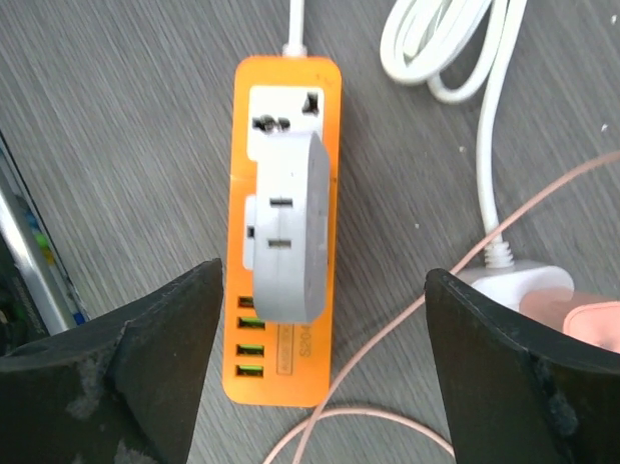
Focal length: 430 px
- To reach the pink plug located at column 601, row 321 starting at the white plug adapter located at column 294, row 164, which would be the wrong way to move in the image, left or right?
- left
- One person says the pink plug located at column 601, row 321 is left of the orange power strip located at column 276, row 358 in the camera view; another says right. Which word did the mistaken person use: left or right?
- left
